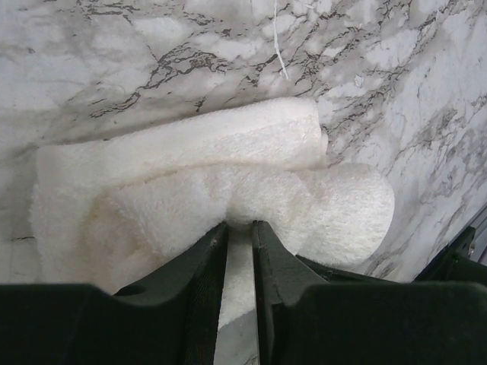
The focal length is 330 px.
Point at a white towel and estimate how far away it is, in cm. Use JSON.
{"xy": [233, 175], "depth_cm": 14.4}
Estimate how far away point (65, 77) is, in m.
0.117
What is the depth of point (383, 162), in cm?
28.8
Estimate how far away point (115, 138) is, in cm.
12.9
